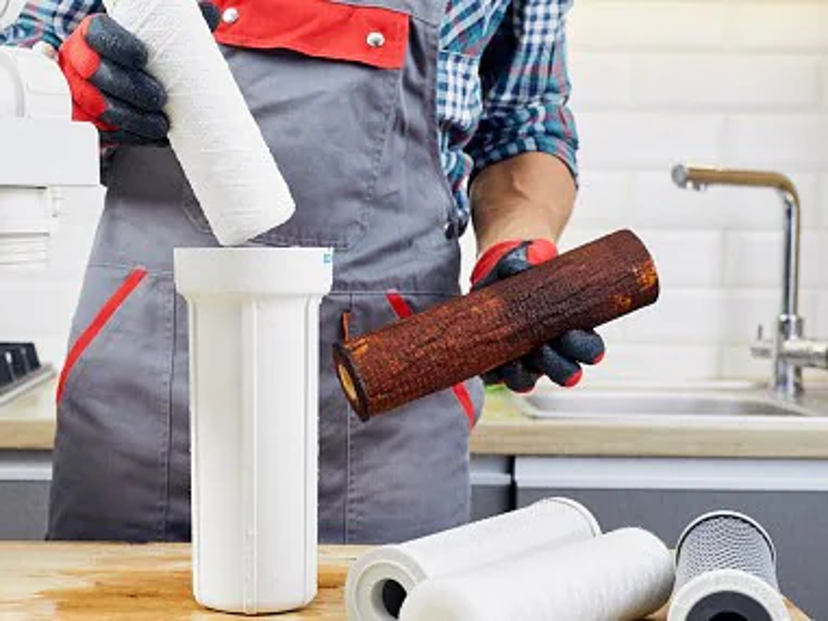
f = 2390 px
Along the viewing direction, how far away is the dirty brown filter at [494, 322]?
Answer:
1.75 metres
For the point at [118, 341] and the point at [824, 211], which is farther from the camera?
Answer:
The point at [824, 211]
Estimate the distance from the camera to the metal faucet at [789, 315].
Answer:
3.02 metres
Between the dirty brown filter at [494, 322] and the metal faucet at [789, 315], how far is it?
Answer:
1.36 metres
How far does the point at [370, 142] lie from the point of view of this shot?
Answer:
2.06 metres
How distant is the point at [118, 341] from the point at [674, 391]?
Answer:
1.23 metres
